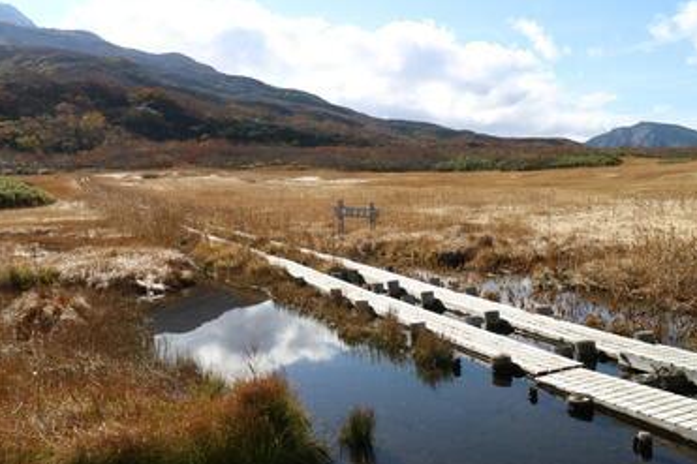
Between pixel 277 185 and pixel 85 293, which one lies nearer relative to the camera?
pixel 85 293

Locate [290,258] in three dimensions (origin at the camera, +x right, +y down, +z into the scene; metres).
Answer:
(-2.04, 0.89, 24.91)

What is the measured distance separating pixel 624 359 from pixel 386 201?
3037 centimetres

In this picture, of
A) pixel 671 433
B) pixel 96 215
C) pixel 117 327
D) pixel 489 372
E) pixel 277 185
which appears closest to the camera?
pixel 671 433

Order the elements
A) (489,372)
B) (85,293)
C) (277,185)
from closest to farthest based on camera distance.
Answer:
(489,372) → (85,293) → (277,185)

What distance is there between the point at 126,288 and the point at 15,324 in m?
5.53

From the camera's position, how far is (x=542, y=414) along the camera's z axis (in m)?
11.5

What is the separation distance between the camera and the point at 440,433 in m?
10.8

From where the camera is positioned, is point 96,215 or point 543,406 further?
point 96,215

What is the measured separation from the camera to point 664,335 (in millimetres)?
15322

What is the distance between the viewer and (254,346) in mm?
15730

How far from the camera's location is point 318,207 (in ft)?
138

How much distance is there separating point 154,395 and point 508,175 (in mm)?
63684

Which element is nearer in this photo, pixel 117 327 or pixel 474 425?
pixel 474 425

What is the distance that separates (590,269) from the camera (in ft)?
68.2

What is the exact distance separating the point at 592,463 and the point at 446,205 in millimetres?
30653

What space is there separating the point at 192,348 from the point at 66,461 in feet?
23.8

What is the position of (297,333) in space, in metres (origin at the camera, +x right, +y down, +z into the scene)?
(-1.21, 2.35, 16.96)

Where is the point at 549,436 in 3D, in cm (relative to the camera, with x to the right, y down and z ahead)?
(280, 287, 1060)

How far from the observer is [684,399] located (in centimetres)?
1110

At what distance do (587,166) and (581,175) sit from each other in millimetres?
14882

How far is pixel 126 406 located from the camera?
32.5 ft

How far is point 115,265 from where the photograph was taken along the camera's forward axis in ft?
73.9
